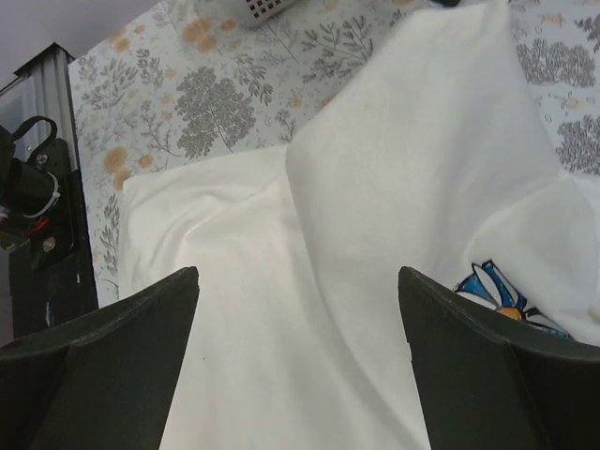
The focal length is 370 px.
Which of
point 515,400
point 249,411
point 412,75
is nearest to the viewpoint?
point 515,400

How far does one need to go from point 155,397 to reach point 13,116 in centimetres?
71.6

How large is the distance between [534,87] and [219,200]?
0.320 m

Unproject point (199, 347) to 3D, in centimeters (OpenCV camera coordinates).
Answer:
(-9.5, 11.2, 34.7)

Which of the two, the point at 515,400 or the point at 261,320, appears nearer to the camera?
the point at 515,400

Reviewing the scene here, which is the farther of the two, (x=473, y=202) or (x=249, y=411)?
(x=249, y=411)

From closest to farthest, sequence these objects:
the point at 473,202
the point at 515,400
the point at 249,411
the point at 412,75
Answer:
the point at 515,400 → the point at 412,75 → the point at 473,202 → the point at 249,411

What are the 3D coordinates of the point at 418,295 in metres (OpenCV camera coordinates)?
(0.040, 0.023, 0.124)

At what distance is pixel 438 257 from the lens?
26.4cm

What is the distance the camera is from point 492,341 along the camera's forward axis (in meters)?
0.077

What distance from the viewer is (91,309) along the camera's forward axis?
16.21 inches

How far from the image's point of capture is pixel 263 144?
0.408 m

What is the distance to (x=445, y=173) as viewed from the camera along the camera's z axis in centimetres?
24.9

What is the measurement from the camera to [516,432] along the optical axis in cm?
7.0

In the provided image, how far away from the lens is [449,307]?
0.099 metres

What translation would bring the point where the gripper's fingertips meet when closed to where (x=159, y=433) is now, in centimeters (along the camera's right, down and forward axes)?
(-4.2, 4.4, -3.7)

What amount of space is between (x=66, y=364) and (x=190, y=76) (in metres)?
0.495

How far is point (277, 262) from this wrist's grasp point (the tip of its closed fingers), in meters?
0.203

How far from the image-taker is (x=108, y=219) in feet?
1.478

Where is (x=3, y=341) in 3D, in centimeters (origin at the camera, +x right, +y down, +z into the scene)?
(-35.9, 13.6, 44.0)

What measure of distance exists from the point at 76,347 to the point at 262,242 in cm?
29.2

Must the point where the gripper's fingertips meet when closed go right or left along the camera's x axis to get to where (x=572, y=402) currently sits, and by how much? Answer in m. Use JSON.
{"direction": "right", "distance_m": 0.043}

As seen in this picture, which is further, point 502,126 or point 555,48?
point 555,48

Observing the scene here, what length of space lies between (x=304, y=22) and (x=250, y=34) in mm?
75

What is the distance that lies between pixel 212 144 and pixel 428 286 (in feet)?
1.204

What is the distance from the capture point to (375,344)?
28.2cm

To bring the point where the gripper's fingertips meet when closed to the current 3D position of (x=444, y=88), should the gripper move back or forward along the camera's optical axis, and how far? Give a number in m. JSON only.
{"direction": "forward", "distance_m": 0.089}
